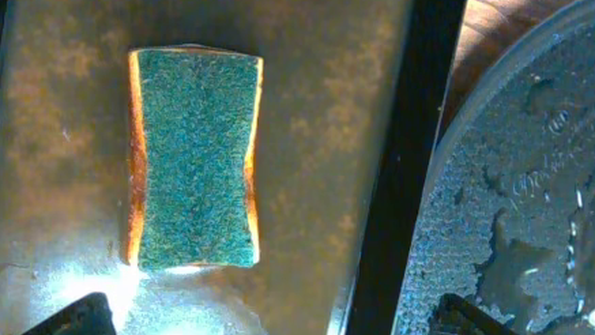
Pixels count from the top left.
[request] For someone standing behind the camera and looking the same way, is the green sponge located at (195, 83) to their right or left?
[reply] left
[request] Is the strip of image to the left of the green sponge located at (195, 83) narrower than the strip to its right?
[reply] yes
